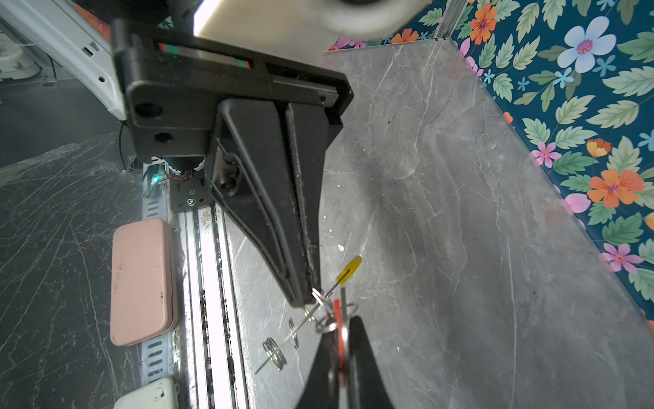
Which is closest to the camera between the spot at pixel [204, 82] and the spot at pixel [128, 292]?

The spot at pixel [204, 82].

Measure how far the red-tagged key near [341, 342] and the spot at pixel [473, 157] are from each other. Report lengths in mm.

Around 570 millimetres.

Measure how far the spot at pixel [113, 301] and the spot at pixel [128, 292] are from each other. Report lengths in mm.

Around 18 millimetres.

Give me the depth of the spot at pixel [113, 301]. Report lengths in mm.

Around 316 millimetres.

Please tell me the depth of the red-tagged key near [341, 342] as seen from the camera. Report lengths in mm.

Around 77 millimetres.

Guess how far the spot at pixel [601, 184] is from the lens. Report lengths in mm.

Around 477 millimetres.

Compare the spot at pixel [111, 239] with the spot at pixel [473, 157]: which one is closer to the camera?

The spot at pixel [111, 239].

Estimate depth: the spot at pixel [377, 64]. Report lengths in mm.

Around 631 millimetres.

